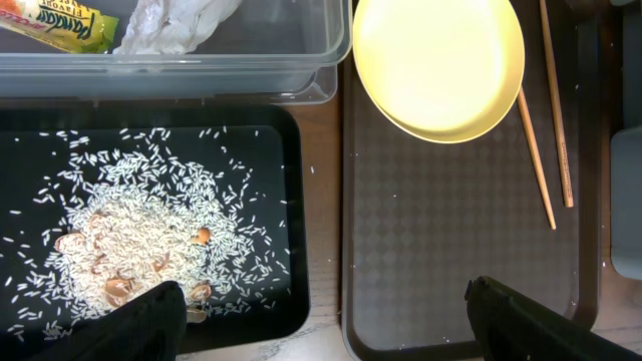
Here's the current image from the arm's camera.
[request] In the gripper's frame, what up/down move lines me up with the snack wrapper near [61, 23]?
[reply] up: 0.072 meters
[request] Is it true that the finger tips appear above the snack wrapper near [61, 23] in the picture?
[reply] no
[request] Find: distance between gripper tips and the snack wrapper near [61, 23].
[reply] 0.290 meters
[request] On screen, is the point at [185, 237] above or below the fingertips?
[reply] above
